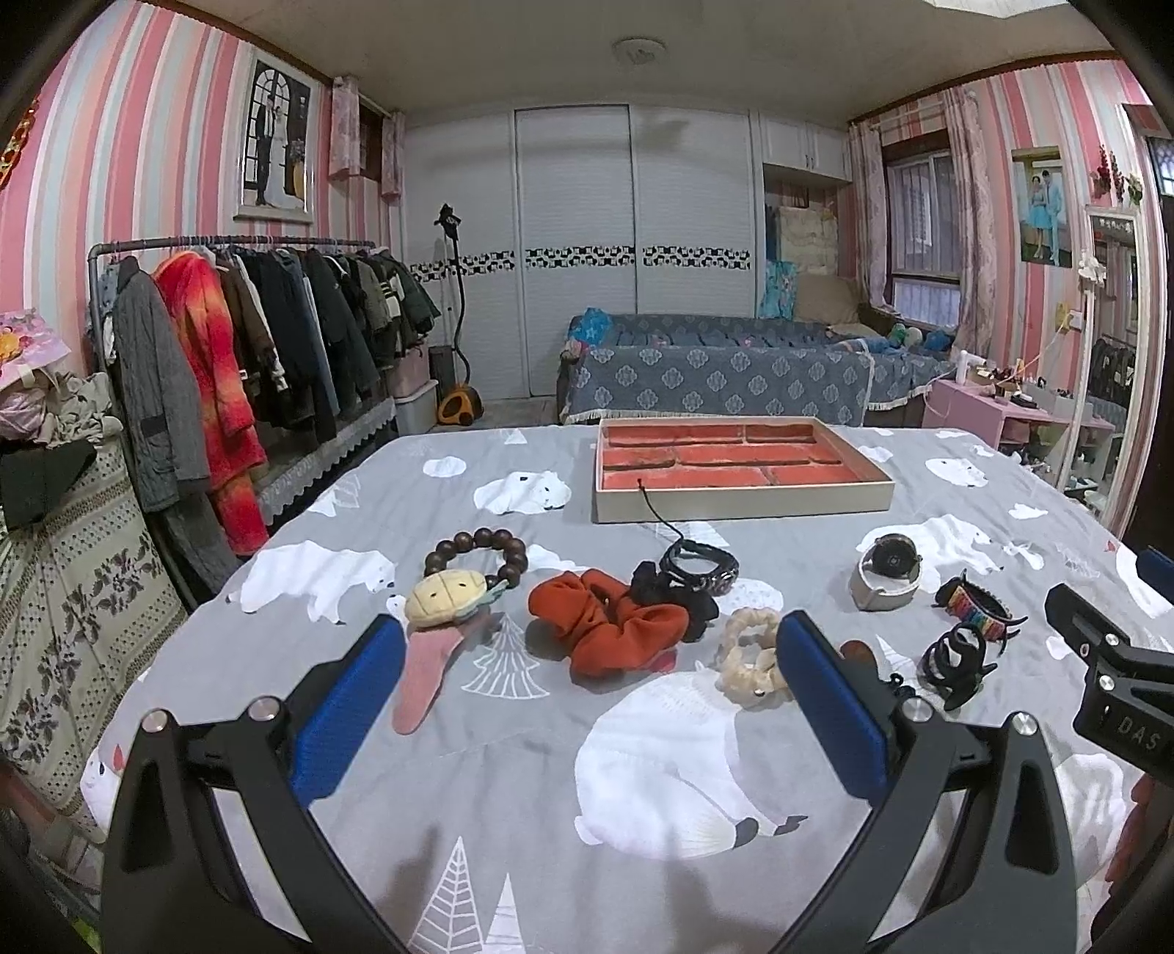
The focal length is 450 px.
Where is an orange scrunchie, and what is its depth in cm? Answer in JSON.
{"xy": [609, 634], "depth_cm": 26.1}
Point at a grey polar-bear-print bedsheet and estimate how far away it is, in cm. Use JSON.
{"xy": [552, 813], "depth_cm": 17.9}
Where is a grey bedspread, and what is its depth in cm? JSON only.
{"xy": [654, 362], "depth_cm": 169.2}
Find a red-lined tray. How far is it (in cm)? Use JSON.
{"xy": [723, 468], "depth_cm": 55.5}
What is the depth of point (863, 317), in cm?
312.6
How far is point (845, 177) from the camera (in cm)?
284.6
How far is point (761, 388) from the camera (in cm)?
172.7
